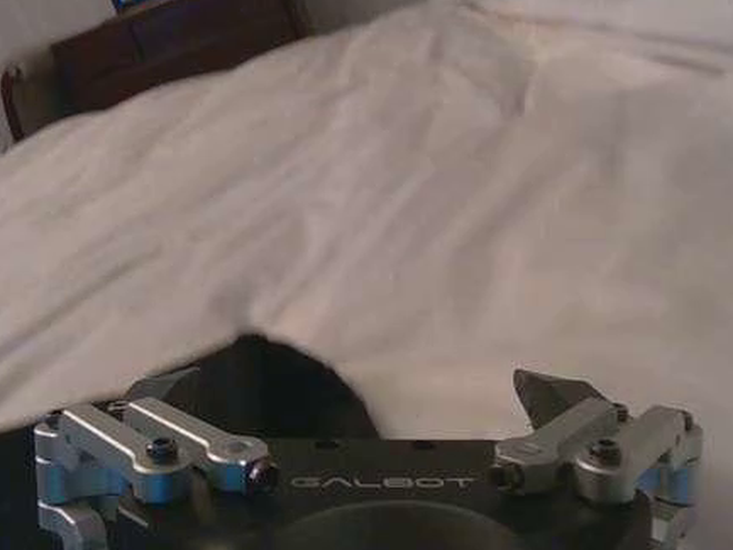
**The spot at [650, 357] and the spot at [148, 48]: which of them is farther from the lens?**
the spot at [148, 48]

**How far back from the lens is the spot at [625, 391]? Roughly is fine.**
23 centimeters

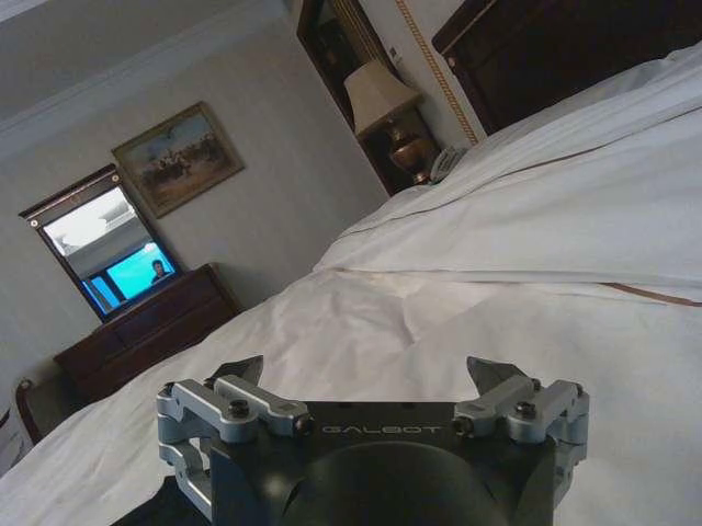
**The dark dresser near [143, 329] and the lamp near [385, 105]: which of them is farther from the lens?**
the dark dresser

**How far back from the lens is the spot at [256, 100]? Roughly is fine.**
349 centimeters

